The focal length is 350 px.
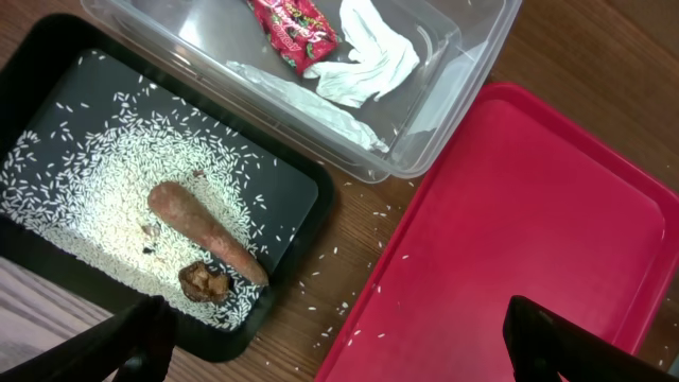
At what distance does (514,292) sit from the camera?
1.180ft

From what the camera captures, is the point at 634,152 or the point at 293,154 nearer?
the point at 293,154

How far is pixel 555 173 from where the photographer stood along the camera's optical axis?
1.213 ft

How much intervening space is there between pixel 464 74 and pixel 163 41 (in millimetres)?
257

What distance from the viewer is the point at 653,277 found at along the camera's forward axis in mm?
380

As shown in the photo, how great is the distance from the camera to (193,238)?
29.0cm

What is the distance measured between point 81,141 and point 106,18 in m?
0.111

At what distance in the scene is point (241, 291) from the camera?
1.032 feet

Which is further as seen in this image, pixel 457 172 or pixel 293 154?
pixel 457 172

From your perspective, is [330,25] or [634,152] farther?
[634,152]

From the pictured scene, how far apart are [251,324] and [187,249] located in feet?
0.293

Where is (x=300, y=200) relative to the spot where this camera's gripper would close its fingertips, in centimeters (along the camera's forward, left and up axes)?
(23.2, 3.7, 2.6)

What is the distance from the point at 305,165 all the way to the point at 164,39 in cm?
16.3

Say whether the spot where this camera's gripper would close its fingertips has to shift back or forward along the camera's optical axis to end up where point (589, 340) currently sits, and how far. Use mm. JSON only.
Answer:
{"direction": "back", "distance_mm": 28}

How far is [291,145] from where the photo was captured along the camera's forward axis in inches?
12.74

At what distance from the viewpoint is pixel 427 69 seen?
34.4 cm

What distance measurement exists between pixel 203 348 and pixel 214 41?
0.278 metres

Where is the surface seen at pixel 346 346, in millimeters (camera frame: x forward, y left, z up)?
(331, -6, -148)

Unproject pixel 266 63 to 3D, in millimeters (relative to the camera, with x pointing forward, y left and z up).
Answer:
(318, 68, 120)

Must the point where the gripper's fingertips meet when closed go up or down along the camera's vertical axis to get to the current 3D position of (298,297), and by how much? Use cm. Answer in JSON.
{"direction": "down", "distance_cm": 6.6}

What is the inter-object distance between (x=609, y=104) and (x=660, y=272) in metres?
0.195

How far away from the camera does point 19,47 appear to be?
0.896ft

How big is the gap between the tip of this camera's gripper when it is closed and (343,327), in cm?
25.2

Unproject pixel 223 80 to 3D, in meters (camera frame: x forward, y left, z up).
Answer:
(0.308, 0.105, 0.101)

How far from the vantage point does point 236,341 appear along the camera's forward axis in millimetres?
312

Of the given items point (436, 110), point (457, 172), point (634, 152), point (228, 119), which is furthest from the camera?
point (634, 152)

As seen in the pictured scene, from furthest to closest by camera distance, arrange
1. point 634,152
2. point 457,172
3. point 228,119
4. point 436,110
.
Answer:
point 634,152, point 457,172, point 228,119, point 436,110
